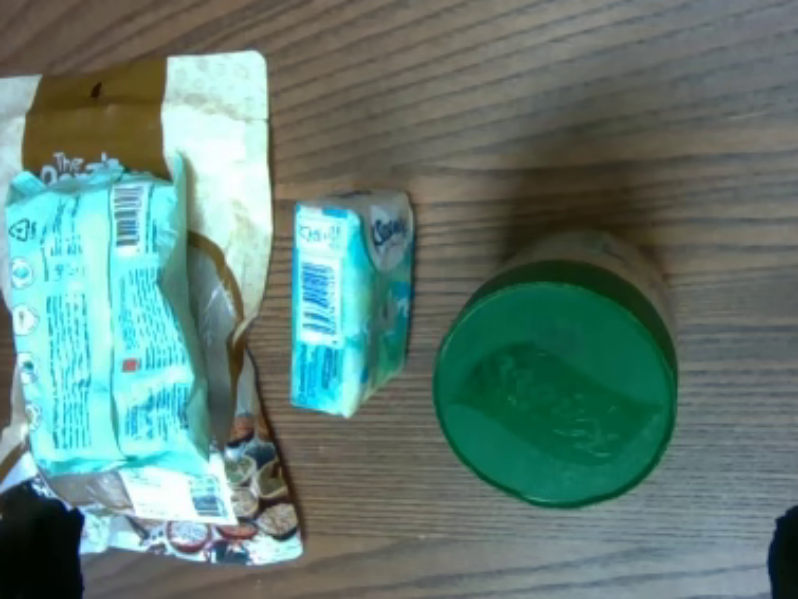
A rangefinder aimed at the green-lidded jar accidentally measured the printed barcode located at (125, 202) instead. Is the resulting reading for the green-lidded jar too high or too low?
too high
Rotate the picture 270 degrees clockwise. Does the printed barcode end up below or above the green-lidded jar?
below
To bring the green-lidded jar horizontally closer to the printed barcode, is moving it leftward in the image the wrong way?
no
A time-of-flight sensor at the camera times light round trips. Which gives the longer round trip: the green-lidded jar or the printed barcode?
the printed barcode
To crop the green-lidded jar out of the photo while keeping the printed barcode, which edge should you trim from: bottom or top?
bottom
